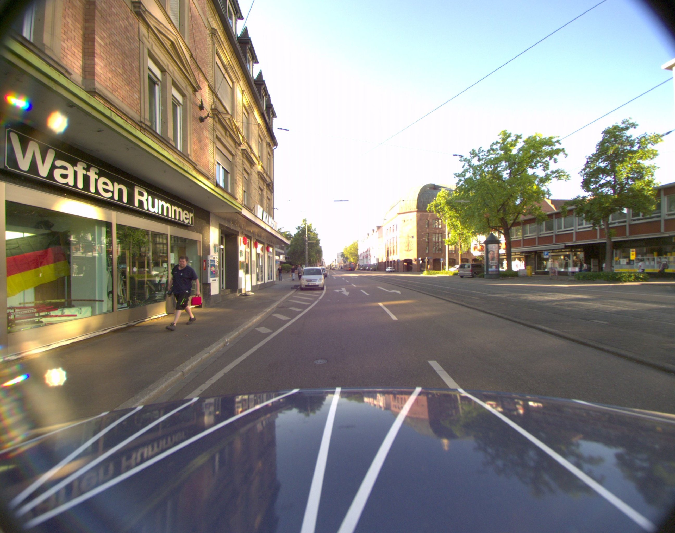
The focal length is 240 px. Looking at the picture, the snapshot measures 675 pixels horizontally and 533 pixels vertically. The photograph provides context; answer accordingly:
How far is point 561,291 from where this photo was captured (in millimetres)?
14537

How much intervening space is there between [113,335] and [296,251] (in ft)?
189

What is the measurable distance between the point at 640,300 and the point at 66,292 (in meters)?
19.6

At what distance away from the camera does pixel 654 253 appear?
22069 millimetres

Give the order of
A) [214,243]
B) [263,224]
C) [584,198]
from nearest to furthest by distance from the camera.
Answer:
[214,243]
[263,224]
[584,198]

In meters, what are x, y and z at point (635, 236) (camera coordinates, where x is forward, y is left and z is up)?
(21.90, -27.40, 3.04)

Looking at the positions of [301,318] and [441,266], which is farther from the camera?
[441,266]

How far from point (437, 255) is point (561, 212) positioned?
39235 millimetres

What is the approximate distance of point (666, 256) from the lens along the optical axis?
21326 mm

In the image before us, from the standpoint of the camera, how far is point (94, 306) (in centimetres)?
500

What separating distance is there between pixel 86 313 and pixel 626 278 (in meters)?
31.2

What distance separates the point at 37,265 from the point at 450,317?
9811 mm

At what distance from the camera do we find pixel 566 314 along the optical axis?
711 cm

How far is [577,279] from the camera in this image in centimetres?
2139

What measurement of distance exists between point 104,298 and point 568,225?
39.7m

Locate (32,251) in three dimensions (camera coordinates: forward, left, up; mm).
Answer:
(4411, 5701, 337)

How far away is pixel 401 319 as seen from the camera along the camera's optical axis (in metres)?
7.20

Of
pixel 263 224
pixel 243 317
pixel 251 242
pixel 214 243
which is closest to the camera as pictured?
pixel 243 317

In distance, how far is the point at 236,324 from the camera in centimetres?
686

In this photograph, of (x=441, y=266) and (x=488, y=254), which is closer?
(x=488, y=254)

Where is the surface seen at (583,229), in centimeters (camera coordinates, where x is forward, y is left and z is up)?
(2623, -2703, 443)

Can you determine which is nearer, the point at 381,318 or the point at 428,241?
the point at 381,318

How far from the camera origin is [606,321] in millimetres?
6223
